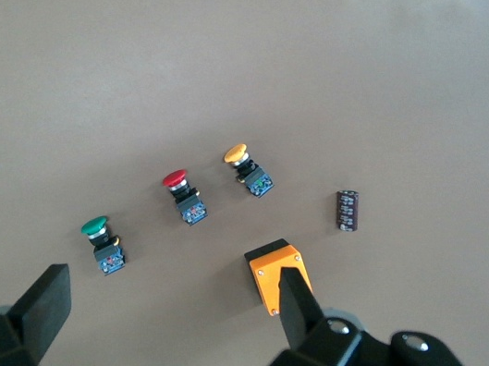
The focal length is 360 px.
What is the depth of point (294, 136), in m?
0.571
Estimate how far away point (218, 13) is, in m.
0.535
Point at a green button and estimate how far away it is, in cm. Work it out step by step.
Position in the image: (95, 225)
Opposite edges: (81, 232), (106, 220)
Apparent size = sqrt((106 - 81)**2 + (232 - 220)**2) = 28 px
Physical size ~ 3.9 cm
Distance from the camera = focal length * physical size / apparent size = 360 * 3.9 / 28 = 50.1 cm
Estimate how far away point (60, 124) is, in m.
0.516
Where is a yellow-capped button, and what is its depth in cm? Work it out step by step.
Position in the image: (238, 152)
Opposite edges: (227, 162), (245, 144)
Apparent size = sqrt((245 - 227)**2 + (162 - 144)**2) = 25 px
Physical size ~ 3.7 cm
Distance from the camera = focal length * physical size / apparent size = 360 * 3.7 / 25 = 53.3 cm
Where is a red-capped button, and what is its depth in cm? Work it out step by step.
Position in the image: (174, 178)
Opposite edges: (163, 184), (185, 173)
Apparent size = sqrt((185 - 163)**2 + (184 - 173)**2) = 25 px
Physical size ~ 3.7 cm
Distance from the camera = focal length * physical size / apparent size = 360 * 3.7 / 25 = 53.3 cm
